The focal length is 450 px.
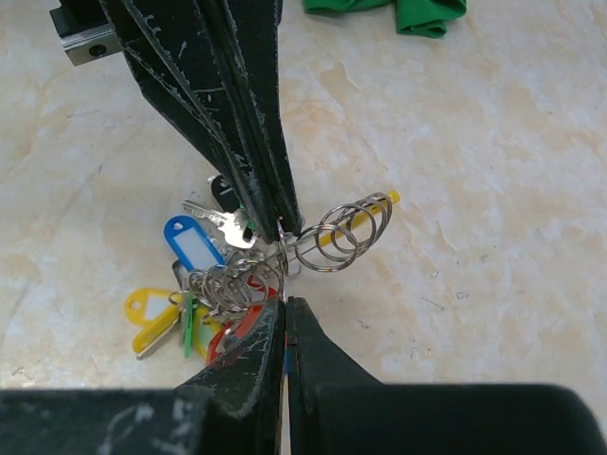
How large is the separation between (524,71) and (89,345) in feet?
1.422

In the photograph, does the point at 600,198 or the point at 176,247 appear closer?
the point at 176,247

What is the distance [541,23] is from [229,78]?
0.463 metres

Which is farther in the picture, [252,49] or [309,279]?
[309,279]

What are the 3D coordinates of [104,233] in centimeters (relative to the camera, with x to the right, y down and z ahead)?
(-11.9, 0.4, 26.7)

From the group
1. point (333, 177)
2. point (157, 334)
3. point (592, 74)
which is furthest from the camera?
point (592, 74)

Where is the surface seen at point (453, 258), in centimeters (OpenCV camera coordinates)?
(11.0, 2.3, 32.9)

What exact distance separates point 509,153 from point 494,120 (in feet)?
0.108

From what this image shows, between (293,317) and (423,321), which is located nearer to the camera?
(293,317)

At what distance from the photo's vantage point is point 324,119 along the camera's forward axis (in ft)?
1.125

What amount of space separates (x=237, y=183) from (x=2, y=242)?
18.5 cm

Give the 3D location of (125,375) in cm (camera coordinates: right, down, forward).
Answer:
(-9.8, 8.1, 24.1)

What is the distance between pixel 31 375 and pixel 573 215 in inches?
16.19

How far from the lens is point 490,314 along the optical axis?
1.052ft

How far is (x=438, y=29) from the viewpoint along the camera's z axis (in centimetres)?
41.1

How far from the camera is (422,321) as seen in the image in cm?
30.4

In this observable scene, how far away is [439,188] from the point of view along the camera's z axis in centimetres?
35.0

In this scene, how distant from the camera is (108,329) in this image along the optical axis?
0.813 ft

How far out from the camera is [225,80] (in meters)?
0.125

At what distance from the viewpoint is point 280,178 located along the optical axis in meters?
0.142

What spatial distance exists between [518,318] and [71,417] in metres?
0.347

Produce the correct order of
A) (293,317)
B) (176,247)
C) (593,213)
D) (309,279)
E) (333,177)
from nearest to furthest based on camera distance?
(293,317) < (176,247) < (309,279) < (333,177) < (593,213)

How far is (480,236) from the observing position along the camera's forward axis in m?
0.344
